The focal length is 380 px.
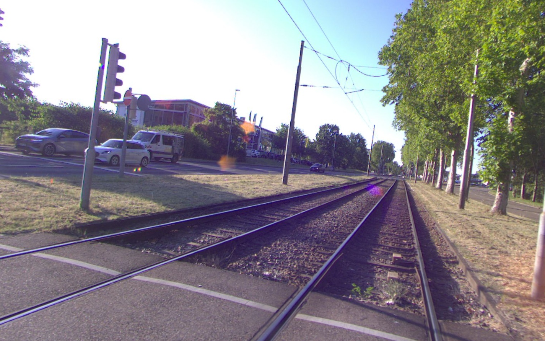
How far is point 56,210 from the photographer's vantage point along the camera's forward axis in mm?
7595

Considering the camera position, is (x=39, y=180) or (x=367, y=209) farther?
(x=367, y=209)

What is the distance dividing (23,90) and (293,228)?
2375 centimetres

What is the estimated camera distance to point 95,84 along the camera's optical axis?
7550mm

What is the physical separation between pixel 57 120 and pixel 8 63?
22.5ft

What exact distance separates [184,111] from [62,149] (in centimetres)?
5271

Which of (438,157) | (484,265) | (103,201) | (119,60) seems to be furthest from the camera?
(438,157)

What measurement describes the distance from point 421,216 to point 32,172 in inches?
624

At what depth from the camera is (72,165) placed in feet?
65.8

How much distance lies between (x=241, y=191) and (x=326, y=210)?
383cm

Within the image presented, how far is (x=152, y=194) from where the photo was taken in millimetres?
11401

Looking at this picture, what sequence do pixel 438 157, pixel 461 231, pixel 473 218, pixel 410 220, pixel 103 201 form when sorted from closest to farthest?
pixel 103 201 → pixel 461 231 → pixel 410 220 → pixel 473 218 → pixel 438 157

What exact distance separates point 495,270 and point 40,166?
18390 millimetres

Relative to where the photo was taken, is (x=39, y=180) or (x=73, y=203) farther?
(x=39, y=180)

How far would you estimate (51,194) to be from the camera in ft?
30.4

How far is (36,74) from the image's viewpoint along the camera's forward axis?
24.7m

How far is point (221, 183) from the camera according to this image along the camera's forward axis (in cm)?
1859

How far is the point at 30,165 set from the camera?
1761 cm

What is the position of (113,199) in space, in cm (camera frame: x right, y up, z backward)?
(-386, -68, -943)

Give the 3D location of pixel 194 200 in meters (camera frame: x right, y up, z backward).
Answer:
(-2.31, -0.86, -11.39)

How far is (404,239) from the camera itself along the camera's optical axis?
33.2 feet

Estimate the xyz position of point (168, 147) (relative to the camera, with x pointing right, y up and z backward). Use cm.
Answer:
(-879, 185, -3260)
